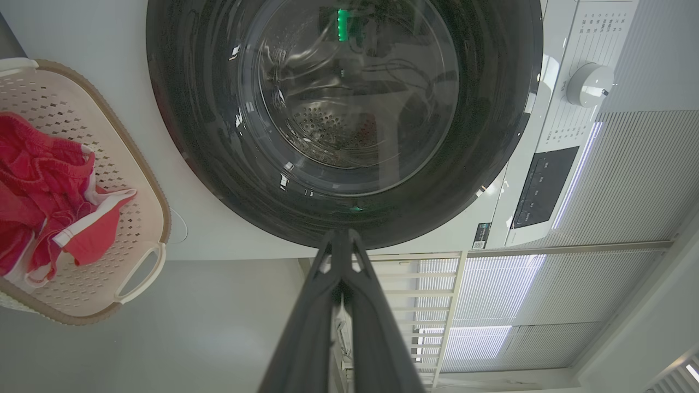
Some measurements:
Euclidean pixel (130, 203)–pixel (546, 159) (meters)	0.688
camera depth of pixel (540, 99) (meters)	0.356
which farther pixel (212, 49) vs pixel (130, 203)	pixel (130, 203)
distance between pixel (212, 49) and pixel (341, 153) (meters)	0.233
d(pixel (143, 209), pixel (540, 99)) (meters)	0.647
estimated depth of pixel (143, 209) (meters)	0.445
